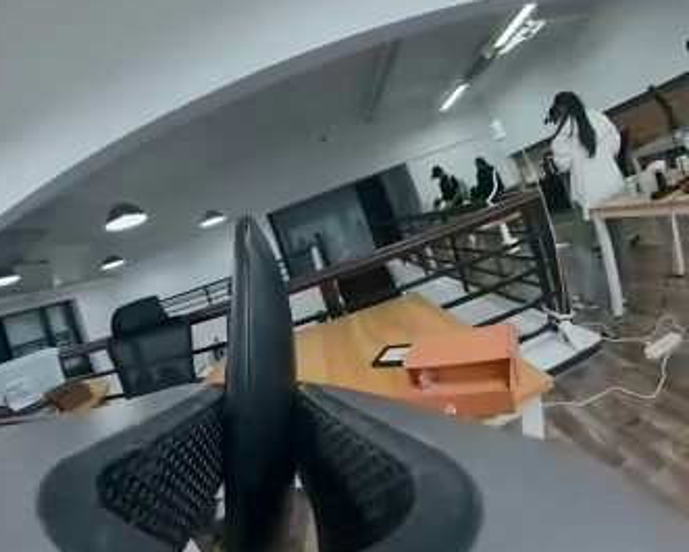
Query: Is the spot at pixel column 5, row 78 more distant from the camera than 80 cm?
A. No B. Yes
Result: B
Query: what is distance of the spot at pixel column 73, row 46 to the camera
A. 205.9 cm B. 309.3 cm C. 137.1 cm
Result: C
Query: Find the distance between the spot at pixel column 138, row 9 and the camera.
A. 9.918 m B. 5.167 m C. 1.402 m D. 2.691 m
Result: C
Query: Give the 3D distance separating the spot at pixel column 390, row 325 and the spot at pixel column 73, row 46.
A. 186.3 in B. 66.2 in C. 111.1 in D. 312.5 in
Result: C
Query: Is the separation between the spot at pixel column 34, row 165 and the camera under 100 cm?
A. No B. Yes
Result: A
